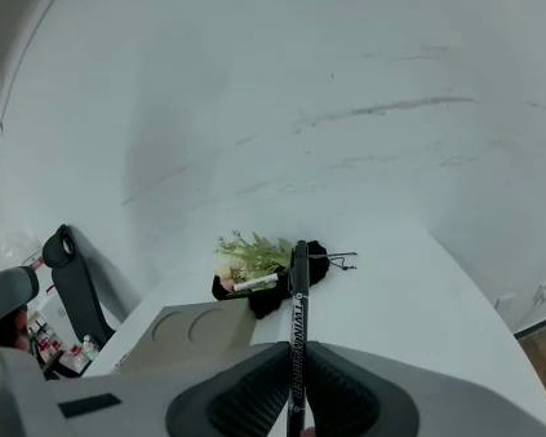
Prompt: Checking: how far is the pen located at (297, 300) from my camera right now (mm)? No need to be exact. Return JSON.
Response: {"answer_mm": 112}

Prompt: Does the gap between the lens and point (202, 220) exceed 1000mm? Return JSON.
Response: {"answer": false}

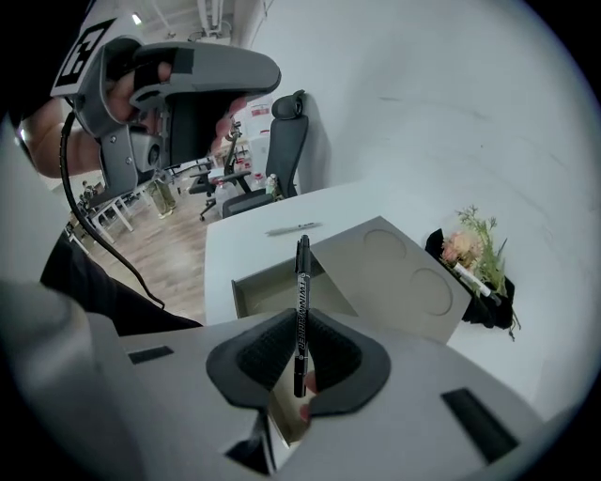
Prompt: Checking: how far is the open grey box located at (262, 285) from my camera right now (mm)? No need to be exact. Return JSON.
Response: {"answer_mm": 241}

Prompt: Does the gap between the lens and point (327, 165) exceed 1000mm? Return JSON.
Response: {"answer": false}

